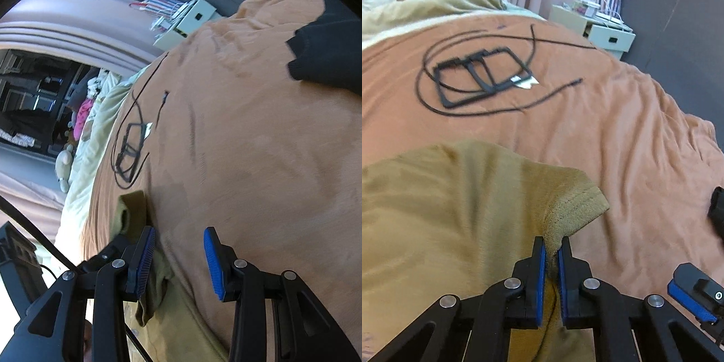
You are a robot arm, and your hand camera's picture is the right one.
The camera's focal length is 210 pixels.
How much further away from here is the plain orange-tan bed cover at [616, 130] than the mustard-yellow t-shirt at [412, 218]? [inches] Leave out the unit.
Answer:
4.5
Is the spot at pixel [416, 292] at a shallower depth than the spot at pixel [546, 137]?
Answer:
yep
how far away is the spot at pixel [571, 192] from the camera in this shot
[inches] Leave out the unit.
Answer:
5.1
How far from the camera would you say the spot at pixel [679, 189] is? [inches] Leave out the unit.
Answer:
9.2
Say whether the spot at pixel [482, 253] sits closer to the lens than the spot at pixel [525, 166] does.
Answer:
yep
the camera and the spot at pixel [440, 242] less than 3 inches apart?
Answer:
nope
